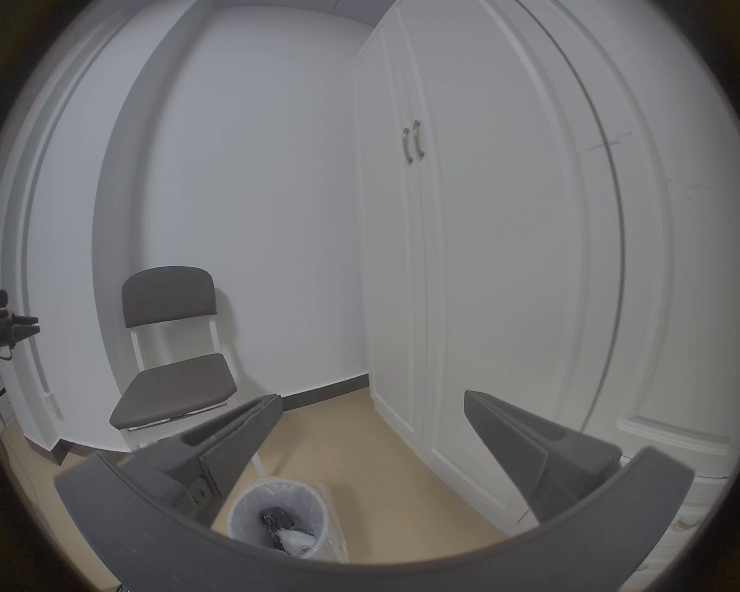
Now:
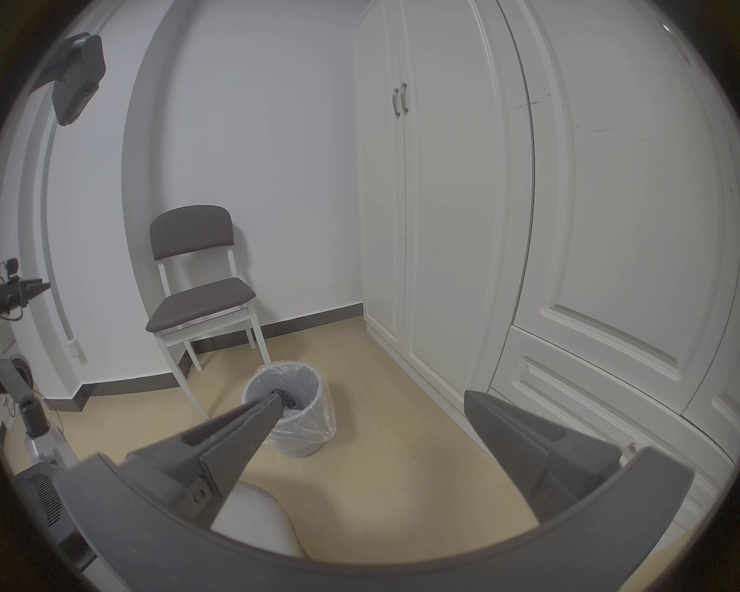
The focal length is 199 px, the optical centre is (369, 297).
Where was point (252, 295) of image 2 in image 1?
[233, 389]
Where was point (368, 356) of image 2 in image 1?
[378, 445]
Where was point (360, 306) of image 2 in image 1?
[365, 378]
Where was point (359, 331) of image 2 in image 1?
[365, 411]
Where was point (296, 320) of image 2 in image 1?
[291, 398]
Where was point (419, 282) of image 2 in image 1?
[447, 374]
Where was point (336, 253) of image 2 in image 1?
[336, 321]
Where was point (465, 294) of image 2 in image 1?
[515, 399]
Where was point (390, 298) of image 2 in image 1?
[405, 384]
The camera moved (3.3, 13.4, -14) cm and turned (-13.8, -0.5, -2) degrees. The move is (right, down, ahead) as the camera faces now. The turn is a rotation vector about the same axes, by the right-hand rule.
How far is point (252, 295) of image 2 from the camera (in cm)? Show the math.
Same point in image 1: (233, 389)
Lens distortion: too large to triangulate
Depth by eye ~ 63.7 cm
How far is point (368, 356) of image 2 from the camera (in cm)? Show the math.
Same point in image 1: (378, 445)
Lens distortion: too large to triangulate
Depth by eye ~ 99.5 cm
